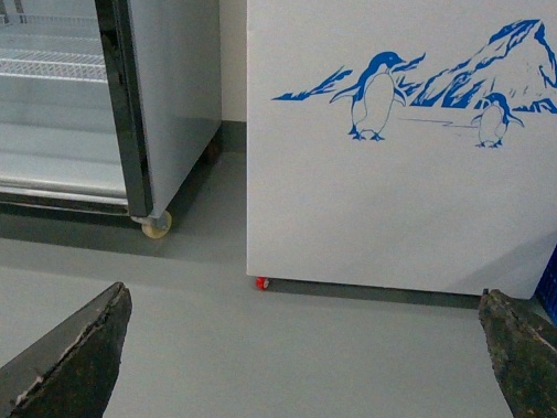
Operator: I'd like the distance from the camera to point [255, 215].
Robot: ~72 cm.
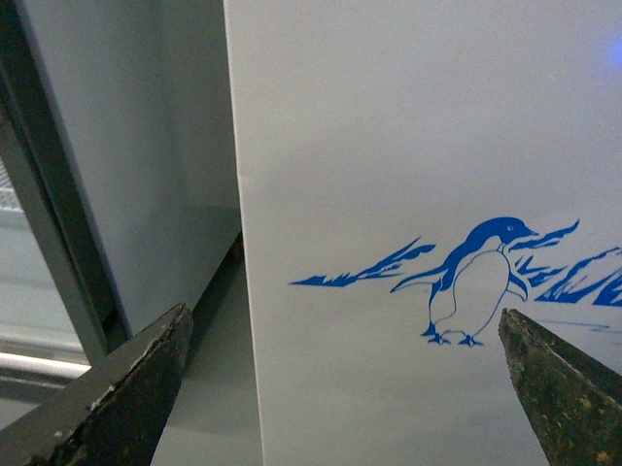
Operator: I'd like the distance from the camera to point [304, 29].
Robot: ~19 cm.
